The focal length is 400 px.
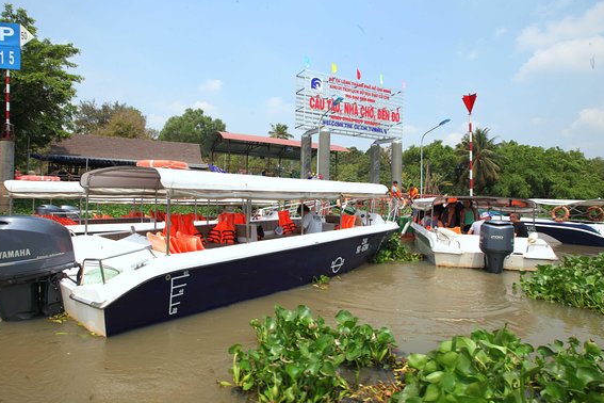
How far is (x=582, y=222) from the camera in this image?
633 inches

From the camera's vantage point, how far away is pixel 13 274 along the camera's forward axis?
4060 millimetres

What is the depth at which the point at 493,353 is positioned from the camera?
3.13m

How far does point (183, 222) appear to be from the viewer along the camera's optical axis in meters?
6.59

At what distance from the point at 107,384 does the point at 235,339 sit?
4.88 ft

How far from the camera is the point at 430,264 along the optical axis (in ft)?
32.9

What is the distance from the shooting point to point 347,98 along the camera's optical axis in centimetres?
1985

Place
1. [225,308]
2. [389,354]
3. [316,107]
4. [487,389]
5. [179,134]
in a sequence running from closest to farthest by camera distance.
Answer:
[487,389] < [389,354] < [225,308] < [316,107] < [179,134]

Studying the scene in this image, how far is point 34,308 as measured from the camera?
4.51m

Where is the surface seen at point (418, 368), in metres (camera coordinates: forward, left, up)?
(2.95, -0.83, -1.20)

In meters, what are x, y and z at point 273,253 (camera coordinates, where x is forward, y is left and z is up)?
(5.99, 0.44, -0.77)

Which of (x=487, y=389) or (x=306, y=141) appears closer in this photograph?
(x=487, y=389)

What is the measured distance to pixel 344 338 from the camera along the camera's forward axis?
3746mm

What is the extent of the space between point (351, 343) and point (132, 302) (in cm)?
238

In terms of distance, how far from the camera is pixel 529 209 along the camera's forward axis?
10666 mm

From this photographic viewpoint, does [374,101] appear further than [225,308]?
Yes

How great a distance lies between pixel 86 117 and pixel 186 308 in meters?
41.4

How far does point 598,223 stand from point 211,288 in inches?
646

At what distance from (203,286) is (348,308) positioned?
223 centimetres

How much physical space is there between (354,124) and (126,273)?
56.8 ft

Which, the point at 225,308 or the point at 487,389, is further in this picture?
the point at 225,308

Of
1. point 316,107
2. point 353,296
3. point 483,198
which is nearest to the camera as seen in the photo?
point 353,296

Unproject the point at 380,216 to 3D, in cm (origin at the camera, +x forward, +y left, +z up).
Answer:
(1006, -194, -38)
